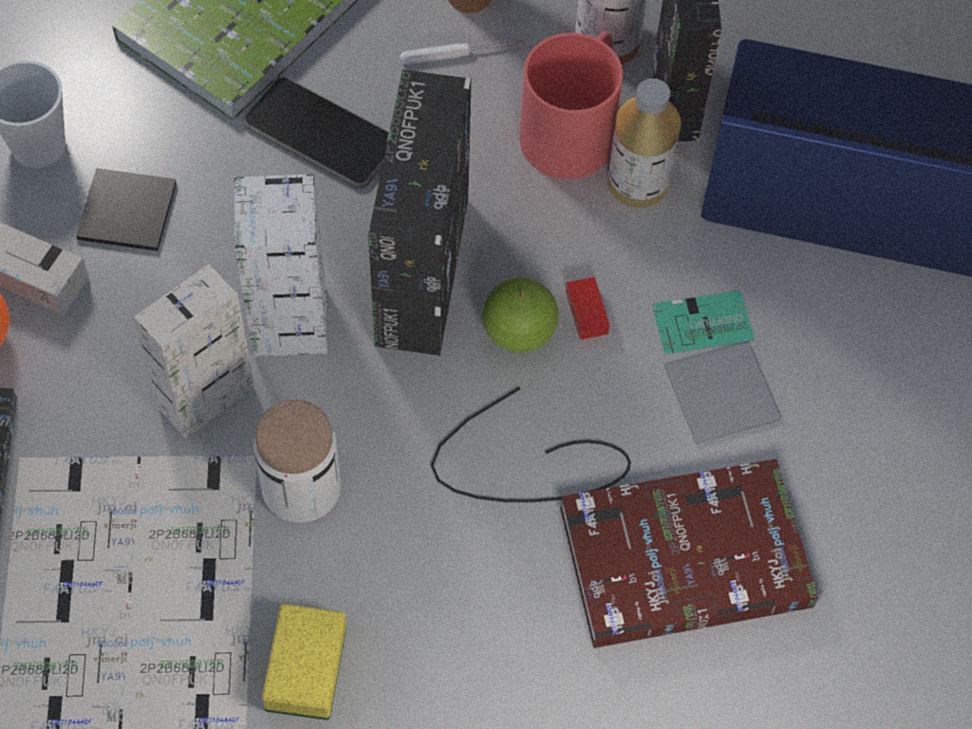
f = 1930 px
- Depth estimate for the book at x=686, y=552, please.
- I'd say 1.66 m.
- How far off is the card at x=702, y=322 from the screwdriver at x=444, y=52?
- The distance is about 0.39 m.
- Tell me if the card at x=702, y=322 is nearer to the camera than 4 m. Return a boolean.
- True
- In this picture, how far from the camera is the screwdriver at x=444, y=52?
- Close to 1.92 m.
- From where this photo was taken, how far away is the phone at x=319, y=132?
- Roughly 1.88 m.
